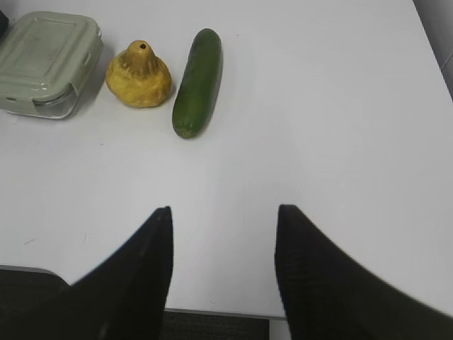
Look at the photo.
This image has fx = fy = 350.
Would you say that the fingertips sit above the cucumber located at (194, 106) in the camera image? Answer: No.
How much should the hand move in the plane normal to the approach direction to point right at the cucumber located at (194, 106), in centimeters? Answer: It's 2.9 cm left and 3.5 cm down.
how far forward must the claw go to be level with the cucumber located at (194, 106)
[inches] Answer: Approximately 10.8 in.
